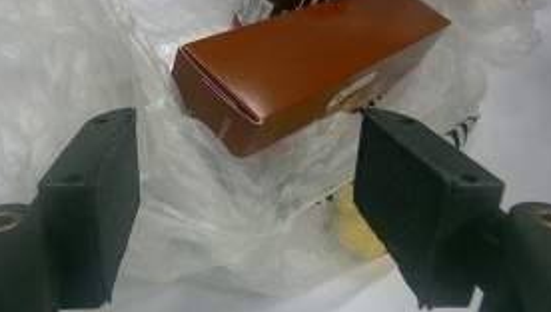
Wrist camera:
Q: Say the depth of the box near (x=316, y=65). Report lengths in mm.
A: 198
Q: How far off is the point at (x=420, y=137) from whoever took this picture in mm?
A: 100
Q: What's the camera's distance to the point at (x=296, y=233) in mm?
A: 178
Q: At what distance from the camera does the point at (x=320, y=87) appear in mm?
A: 189
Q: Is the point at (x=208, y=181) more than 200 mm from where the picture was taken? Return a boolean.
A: False
